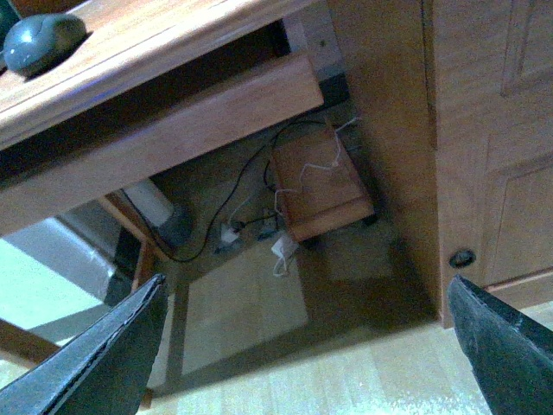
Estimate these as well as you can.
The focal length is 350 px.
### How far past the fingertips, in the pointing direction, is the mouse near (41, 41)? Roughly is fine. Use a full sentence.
The forward offset of the mouse near (41, 41) from the gripper's fingertips along the tool axis is 28 centimeters.

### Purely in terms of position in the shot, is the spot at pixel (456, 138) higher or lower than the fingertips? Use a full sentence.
In the shot, the spot at pixel (456, 138) appears higher than the fingertips.

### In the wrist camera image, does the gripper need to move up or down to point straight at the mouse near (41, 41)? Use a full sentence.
For the fingers to point right at the mouse near (41, 41), the wrist-cam view says move up.

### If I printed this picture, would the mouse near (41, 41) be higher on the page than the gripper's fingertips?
Yes.

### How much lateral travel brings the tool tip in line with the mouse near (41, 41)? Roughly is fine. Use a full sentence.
Measured left/right from the fingertips, the mouse near (41, 41) sits 23 centimeters left.

